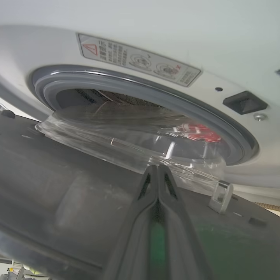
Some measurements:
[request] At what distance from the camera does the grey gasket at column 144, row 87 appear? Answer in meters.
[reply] 0.149 meters.
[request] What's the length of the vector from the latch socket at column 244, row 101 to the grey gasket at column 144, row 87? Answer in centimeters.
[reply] 7.3 centimeters.
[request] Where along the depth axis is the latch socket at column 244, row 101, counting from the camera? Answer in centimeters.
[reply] 12.3 centimeters.
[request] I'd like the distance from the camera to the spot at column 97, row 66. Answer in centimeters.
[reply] 14.4 centimeters.
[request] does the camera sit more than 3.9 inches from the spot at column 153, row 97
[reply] Yes.
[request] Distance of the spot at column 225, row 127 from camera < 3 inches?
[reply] No.
